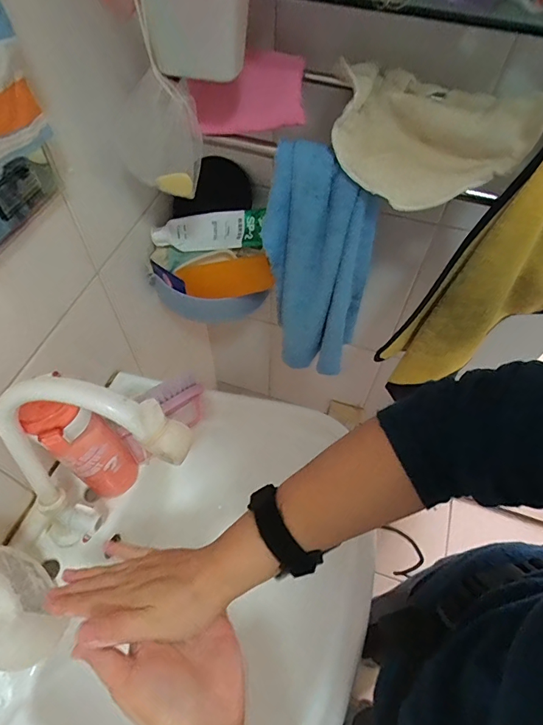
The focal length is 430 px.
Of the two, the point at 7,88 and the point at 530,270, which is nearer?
the point at 7,88

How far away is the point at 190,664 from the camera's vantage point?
30.2 cm

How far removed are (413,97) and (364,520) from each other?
39.1cm

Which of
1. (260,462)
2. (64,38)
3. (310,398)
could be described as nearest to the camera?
(64,38)

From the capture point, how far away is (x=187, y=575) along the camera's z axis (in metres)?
0.34

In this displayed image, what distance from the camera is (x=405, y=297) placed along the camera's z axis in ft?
2.63

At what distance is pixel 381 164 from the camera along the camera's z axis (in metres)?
0.43

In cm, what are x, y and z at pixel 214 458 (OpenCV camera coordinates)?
(-8.9, 15.0, 67.8)

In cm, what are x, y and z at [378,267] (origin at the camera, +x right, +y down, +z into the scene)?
(18.6, -16.6, 75.7)

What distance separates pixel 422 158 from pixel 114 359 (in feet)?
1.68

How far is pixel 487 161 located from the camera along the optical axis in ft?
1.41

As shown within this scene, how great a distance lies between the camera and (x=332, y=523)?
0.32m

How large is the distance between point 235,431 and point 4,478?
11.93 inches

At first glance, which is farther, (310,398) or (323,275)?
(310,398)

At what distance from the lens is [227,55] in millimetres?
359

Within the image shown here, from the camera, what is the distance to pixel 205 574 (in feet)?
1.09

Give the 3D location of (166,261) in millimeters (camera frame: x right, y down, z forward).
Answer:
(-167, -160, 688)

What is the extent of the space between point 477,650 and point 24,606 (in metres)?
0.41

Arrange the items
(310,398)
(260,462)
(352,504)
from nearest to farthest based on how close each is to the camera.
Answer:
1. (352,504)
2. (260,462)
3. (310,398)

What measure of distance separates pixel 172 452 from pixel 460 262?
37.2 centimetres

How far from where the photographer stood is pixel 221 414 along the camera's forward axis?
2.135ft

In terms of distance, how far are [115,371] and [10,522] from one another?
0.818ft

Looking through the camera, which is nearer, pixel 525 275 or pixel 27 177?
pixel 27 177
